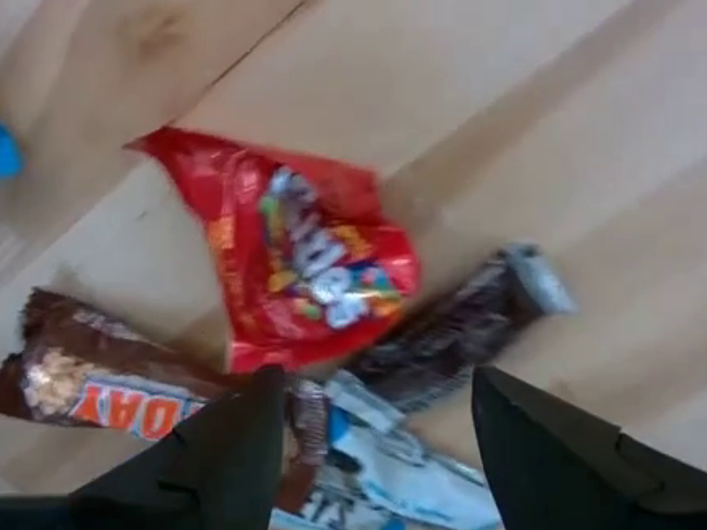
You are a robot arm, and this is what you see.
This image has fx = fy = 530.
You point straight at the red candy packet located at <315, 260> after moving 0.015m to the left and 0.018m up.
Projected onto the approach axis, the distance from the fingertips to the red candy packet located at <315, 260> comes to 0.033m.
